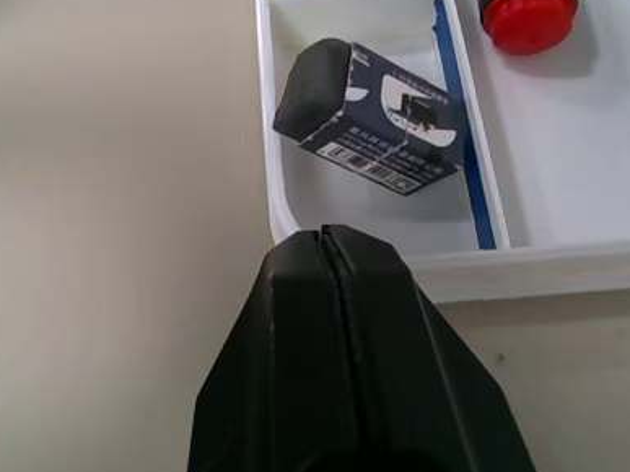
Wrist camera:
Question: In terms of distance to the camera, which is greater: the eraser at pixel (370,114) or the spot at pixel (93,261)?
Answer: spot at pixel (93,261)

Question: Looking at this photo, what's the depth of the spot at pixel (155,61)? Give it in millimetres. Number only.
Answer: 143

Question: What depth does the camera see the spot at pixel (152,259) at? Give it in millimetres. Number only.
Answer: 123

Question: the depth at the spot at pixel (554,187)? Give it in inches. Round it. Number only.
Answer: 5

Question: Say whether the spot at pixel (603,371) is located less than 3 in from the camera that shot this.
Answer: No.

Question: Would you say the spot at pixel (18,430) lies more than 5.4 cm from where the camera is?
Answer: Yes.

